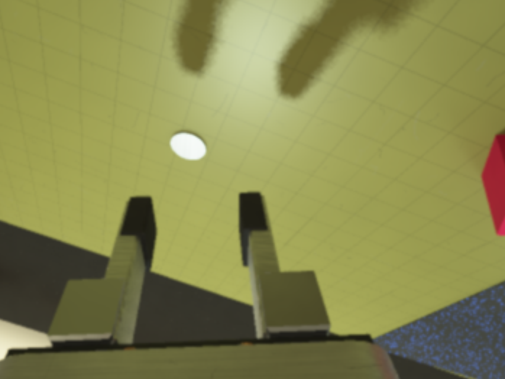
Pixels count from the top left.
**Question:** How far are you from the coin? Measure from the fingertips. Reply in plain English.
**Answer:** My estimate: 6.9 centimetres.

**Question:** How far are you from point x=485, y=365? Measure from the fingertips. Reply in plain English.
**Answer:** My estimate: 41.2 centimetres.

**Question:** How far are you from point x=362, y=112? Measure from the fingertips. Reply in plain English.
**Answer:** My estimate: 9.9 centimetres.

